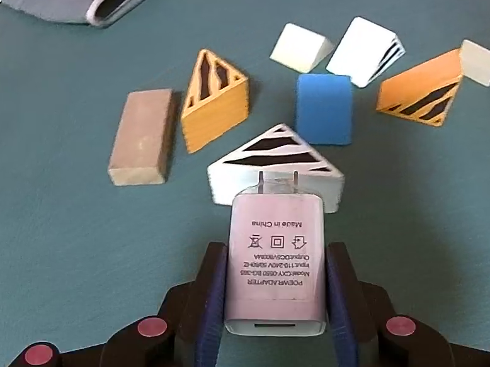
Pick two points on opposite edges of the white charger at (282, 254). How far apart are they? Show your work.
Real size ≈ 2.8 cm
Endpoints: (228, 254), (323, 254)
Size in pixels = 323 − 228 = 95 px
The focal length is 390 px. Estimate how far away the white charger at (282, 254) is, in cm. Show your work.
Distance from the camera = focal length × real size / size in pixels = 390 × 2.8 / 95 = 11.5 cm
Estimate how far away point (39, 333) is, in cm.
13.6
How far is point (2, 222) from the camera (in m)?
0.172
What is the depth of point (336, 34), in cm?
28.5
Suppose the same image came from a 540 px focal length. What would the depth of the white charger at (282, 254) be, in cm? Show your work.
Distance from the camera = focal length × real size / size in pixels = 540 × 2.8 / 95 = 15.9 cm
